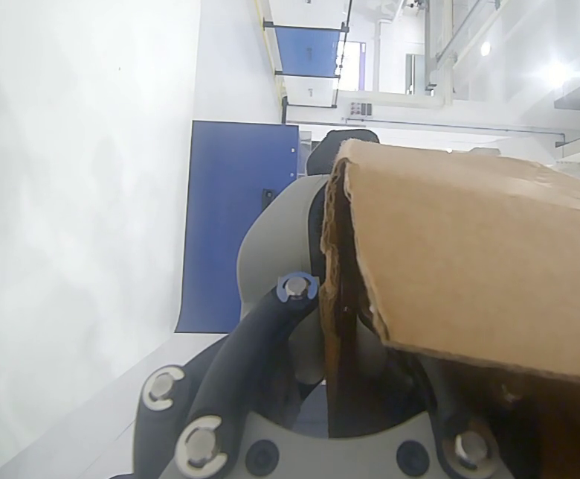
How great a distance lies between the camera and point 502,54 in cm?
484.2

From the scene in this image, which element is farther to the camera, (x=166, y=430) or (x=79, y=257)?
(x=79, y=257)

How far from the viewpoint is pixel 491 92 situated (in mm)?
5160

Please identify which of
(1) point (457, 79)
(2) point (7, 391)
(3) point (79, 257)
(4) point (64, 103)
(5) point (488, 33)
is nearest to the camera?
(2) point (7, 391)

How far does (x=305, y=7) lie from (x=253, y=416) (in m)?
4.63

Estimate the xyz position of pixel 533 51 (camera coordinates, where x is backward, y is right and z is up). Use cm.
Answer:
(-432.8, 341.9, 265.7)

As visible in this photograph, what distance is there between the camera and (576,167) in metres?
4.85

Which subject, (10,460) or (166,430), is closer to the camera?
(166,430)

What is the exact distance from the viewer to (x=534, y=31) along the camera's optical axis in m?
4.19

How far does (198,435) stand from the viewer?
6.8cm

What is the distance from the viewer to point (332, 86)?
542.6cm

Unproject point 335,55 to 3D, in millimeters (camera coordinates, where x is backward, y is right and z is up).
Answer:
(-4634, 606, 2509)

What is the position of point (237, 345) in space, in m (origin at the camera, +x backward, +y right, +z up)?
(-0.089, -0.012, -0.025)

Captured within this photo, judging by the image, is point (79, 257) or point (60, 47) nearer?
point (60, 47)

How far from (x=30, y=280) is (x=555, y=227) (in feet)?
1.12

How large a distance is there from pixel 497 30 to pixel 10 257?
6347mm

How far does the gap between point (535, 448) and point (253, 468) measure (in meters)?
0.05

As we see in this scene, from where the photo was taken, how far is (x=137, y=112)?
43.7 cm

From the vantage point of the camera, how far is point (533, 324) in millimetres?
58

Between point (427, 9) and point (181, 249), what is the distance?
6.42m

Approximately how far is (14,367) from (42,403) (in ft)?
0.16

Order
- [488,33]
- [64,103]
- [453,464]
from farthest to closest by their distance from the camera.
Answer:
[488,33]
[64,103]
[453,464]

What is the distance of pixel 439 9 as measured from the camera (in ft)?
16.71
